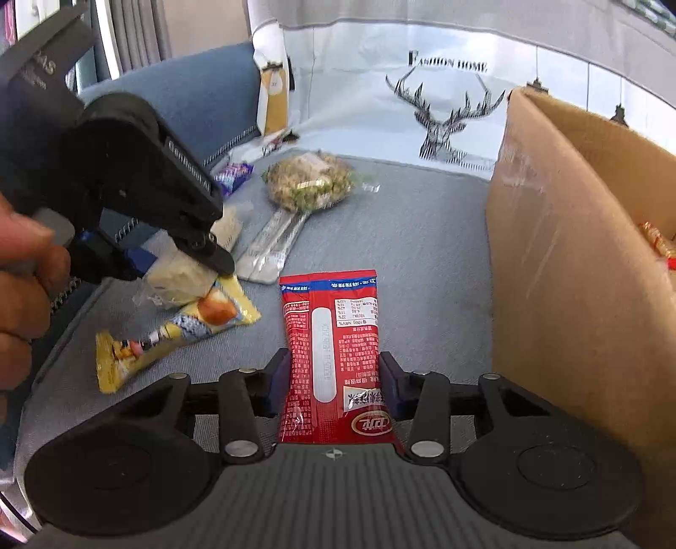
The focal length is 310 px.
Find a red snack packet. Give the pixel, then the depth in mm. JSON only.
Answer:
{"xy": [331, 351], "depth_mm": 148}

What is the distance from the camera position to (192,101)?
0.290 m

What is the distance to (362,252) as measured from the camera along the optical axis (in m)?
0.260

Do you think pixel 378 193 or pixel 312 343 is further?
pixel 378 193

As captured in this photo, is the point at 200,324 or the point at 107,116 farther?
the point at 200,324

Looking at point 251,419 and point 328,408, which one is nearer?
point 251,419

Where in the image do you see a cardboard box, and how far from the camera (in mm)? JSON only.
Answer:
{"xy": [562, 261], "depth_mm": 107}

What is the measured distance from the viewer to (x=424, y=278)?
0.237 m

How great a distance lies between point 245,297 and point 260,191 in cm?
16.9

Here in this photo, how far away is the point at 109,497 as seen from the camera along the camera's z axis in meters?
0.035

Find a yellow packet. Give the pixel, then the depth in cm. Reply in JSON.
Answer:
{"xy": [169, 333], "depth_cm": 18.6}

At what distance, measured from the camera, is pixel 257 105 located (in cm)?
40.2

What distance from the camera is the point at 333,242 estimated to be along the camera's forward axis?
27.1 cm

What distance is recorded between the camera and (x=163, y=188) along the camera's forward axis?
0.127 m

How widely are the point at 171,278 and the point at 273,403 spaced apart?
0.413 feet

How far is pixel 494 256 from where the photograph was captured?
23.9 centimetres

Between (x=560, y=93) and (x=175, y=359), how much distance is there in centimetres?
61.7

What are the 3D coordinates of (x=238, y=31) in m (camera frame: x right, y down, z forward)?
(-0.251, -0.656, 0.593)

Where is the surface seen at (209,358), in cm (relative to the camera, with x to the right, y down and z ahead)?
(-8.2, 4.9, 19.2)

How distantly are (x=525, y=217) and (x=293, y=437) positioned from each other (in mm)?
176
